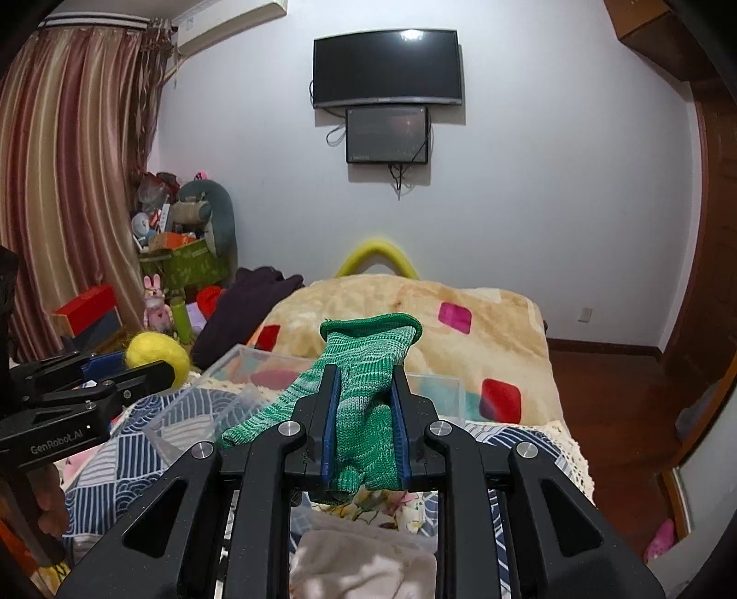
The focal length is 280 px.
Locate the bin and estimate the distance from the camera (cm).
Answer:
(258,364), 31.4 cm

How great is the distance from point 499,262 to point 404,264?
50.3 cm

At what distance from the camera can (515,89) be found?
92.1 cm

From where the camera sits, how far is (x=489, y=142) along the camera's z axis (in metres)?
1.093

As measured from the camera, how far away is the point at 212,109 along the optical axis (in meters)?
1.304

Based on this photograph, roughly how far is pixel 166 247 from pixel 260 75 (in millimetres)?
1111

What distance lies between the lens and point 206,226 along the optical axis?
4.819ft

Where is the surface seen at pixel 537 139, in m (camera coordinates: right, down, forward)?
(0.860, -0.807, 1.008)

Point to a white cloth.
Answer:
(364,567)

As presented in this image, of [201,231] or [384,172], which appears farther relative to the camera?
[201,231]

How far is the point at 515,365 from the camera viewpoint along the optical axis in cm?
54.6

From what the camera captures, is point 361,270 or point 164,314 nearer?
point 164,314

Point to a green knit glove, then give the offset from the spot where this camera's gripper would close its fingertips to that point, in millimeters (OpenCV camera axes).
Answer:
(364, 373), offset (1, -8, -11)

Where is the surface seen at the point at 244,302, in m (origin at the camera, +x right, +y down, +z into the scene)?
(-0.324, -0.010, 0.750)

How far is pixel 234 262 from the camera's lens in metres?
1.717

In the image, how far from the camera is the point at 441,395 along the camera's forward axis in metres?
0.257

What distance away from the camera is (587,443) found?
83.1 cm

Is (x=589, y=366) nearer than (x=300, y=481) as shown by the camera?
No

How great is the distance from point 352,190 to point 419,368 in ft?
3.698

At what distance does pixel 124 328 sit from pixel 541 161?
202.1 centimetres
